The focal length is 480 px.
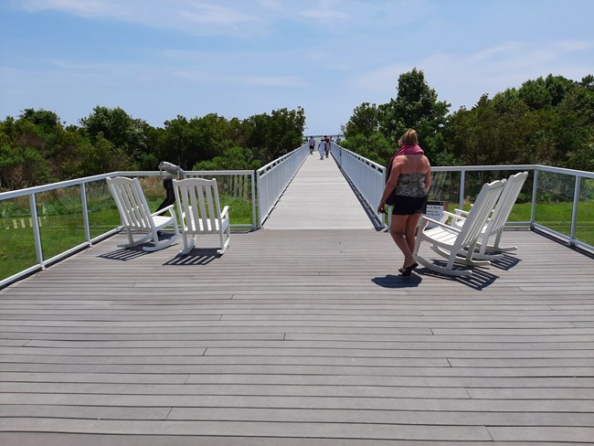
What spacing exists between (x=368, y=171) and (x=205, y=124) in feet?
107

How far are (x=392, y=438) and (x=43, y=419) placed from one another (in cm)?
193

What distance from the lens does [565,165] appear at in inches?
1099

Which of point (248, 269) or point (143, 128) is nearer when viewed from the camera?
point (248, 269)

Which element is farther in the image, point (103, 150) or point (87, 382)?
point (103, 150)

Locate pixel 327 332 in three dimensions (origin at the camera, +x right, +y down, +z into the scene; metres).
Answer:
(0.24, 0.87, 3.81)

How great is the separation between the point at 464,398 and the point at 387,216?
582cm

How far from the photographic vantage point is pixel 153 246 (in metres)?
7.25

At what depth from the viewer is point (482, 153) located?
2777cm

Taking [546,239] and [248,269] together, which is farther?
[546,239]

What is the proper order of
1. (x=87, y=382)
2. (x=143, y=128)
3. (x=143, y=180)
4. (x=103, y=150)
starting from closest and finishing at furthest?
(x=87, y=382)
(x=143, y=180)
(x=103, y=150)
(x=143, y=128)

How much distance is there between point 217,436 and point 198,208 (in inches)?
182

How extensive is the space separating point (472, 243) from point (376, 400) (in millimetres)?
3174

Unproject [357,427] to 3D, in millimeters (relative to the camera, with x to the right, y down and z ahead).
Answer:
(326, 1094, 2559)

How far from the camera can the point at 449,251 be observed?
6238mm

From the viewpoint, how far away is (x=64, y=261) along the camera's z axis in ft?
21.0

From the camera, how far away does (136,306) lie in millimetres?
4543

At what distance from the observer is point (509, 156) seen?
27.1m

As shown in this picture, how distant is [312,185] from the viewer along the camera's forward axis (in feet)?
52.9

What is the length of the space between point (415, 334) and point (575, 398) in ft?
3.91

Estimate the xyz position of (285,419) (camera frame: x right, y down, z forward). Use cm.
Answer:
(-6, 109, 264)

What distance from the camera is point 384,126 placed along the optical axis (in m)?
37.5

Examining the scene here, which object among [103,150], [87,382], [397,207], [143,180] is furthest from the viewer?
[103,150]
